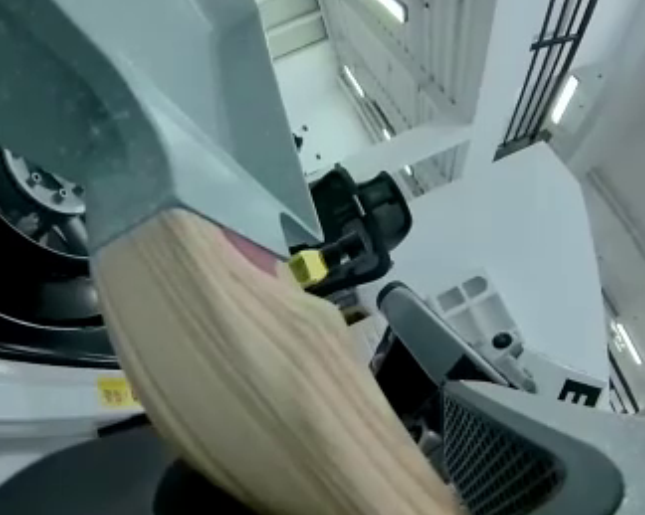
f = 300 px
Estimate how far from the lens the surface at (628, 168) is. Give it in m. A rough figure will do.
Around 3.2 m
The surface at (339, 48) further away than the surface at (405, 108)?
Yes
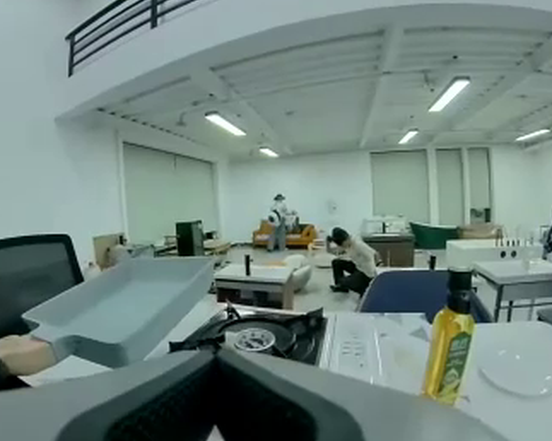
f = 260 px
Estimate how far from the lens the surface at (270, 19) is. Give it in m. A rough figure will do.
Around 1.7 m
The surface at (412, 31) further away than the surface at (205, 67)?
No
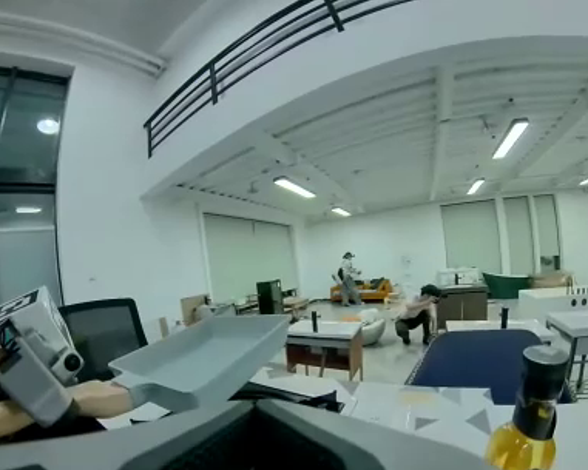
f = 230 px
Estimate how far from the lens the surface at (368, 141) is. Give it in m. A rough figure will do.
Around 3.2 m
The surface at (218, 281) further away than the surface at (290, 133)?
Yes
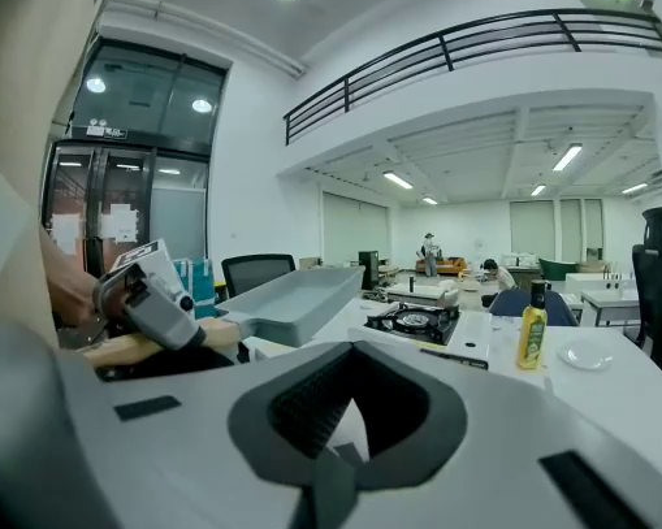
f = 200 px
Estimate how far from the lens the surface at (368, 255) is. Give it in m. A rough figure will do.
Around 5.0 m
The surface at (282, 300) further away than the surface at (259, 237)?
No
